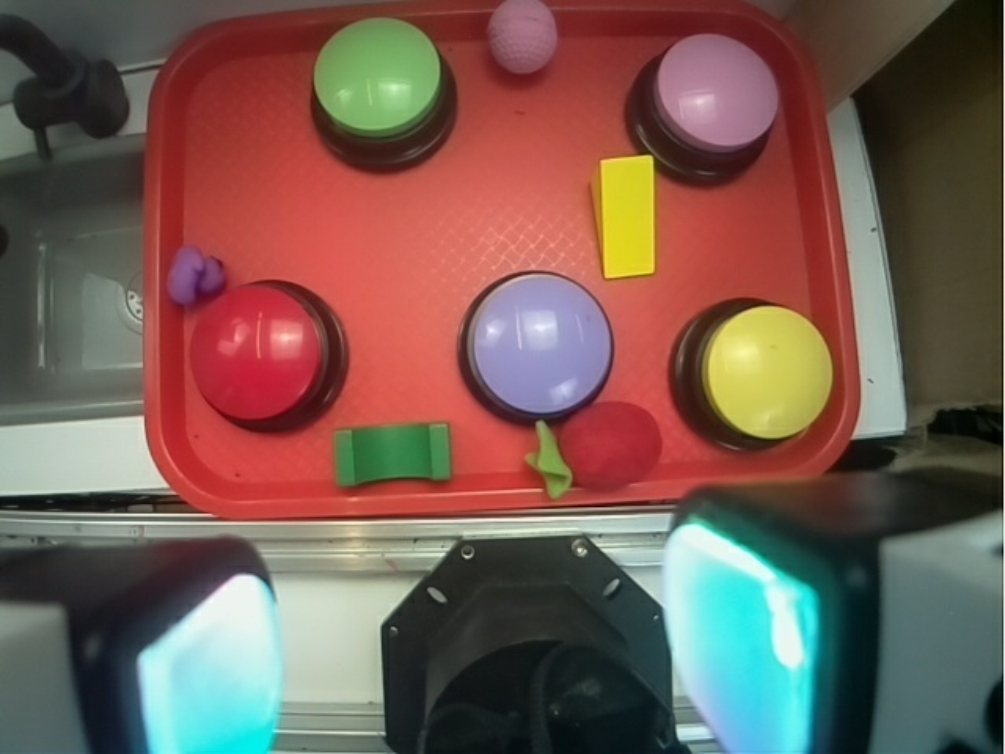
<question>longest dimension the yellow wedge
Report lengths in cm. Number only.</question>
<answer>6.6</answer>
<question>Test: the yellow wedge width greater than 2 cm?</question>
<answer>Yes</answer>
<question>Depth reading at the yellow button (cm)? Number only.</question>
<answer>26.8</answer>
<question>Can you measure the yellow button at (765, 373) to the red tray at (473, 220) (cm)? Number only.</question>
<answer>18.4</answer>
<question>Looking at this photo, what's the depth of the red tray (cm)? Number only.</question>
<answer>30.8</answer>
